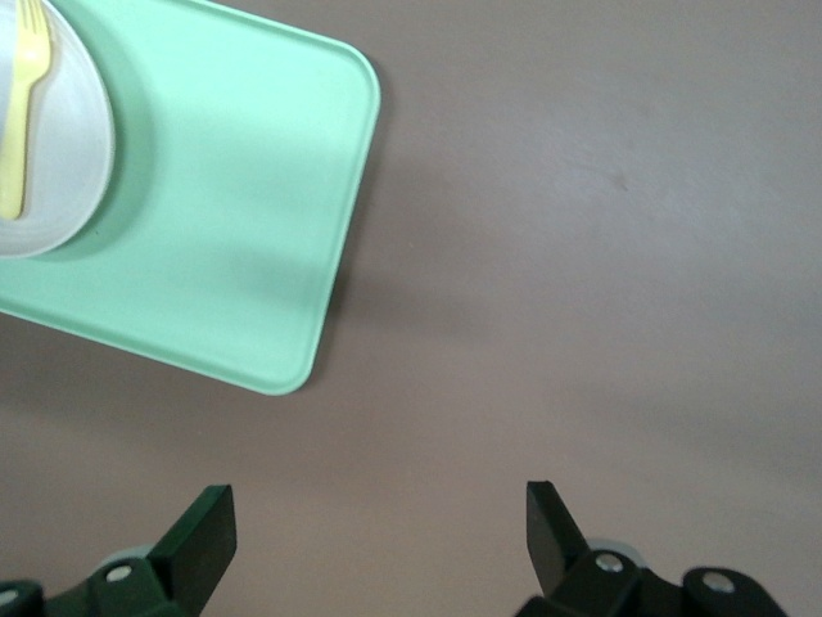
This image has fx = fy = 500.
Wrist camera view: which way, up or down, to aim the gripper at the tray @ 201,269?
up
If I want the fingers aimed exactly at the plate @ 72,125, how do I shift them without going forward (inches)? Round it.
9 to the left / 7 up
Side offset from my fingertips to the tray (inches)? Round it.
6 to the left
Am I, at my fingertips, closer than 32 inches to the fork? Answer yes or no.
Yes.
What's the approach distance from the fingertips to the plate @ 72,125 (inches)? Round it. Just the number.
8
Forward gap along the gripper's axis between gripper tips and the tray (inches)? Round it. Just the number.
9
